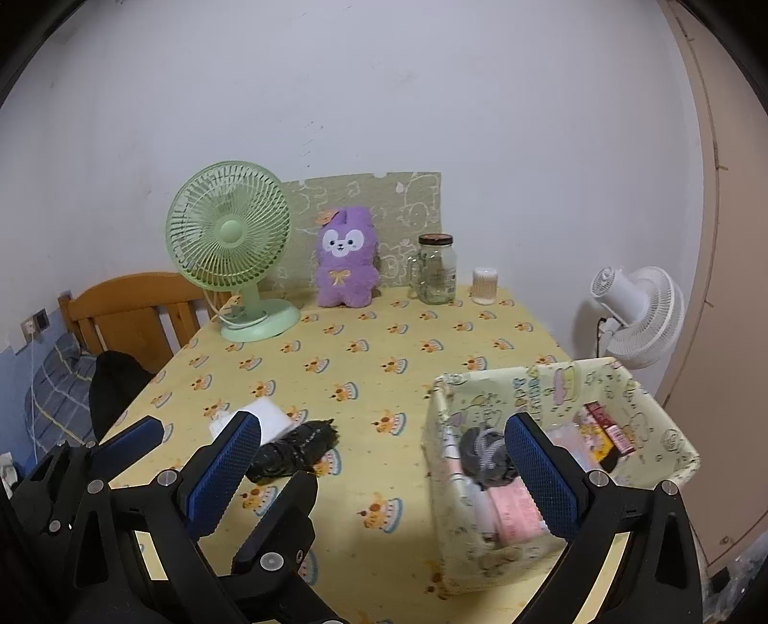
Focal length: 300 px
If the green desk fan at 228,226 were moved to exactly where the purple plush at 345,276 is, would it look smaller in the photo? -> yes
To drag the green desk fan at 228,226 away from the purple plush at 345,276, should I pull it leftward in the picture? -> yes
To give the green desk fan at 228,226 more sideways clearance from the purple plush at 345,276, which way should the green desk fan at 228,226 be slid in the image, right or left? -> left
